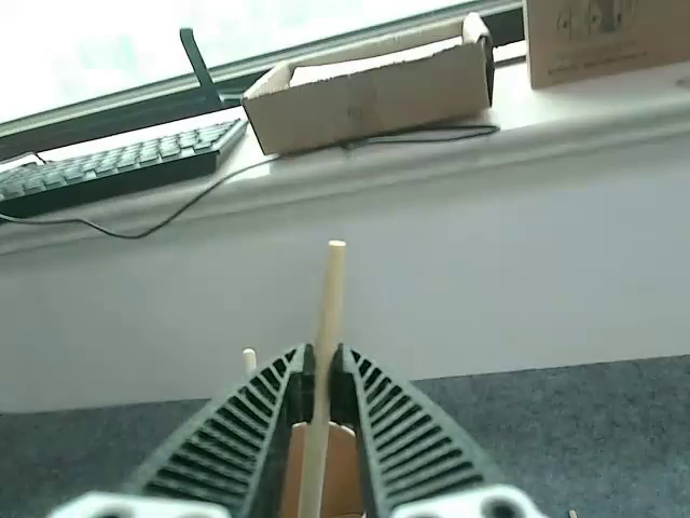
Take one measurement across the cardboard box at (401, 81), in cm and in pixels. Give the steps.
True size ≈ 18.6 cm
Edge pixels: (249, 118), (491, 60)
Size in pixels = √((491 - 249)² + (118 - 60)²) = 249 px
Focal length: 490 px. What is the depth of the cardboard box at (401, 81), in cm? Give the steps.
Distance from the camera = focal length · true size / size in pixels = 490 · 18.6 / 249 = 36.6 cm
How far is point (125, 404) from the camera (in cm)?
60.7
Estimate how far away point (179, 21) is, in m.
0.641
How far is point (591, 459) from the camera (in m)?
0.396
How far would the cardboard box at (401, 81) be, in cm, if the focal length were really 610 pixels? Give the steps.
Distance from the camera = focal length · true size / size in pixels = 610 · 18.6 / 249 = 45.6 cm
